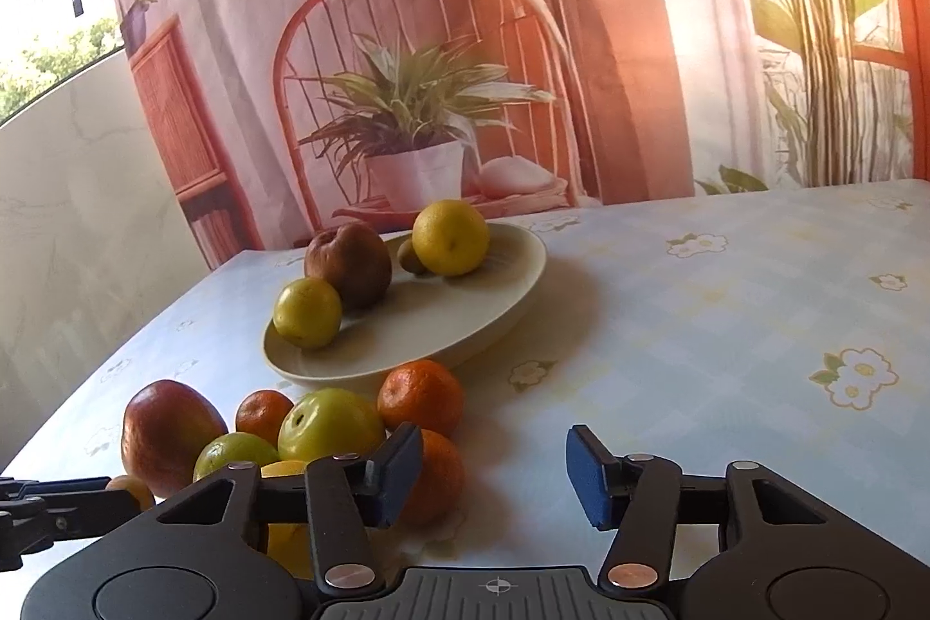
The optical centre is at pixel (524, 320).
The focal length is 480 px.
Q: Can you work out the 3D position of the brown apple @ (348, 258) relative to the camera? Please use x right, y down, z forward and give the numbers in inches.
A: (-3.9, -1.8, 12.5)
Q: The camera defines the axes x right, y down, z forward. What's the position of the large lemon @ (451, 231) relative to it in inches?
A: (-1.1, -2.4, 12.6)
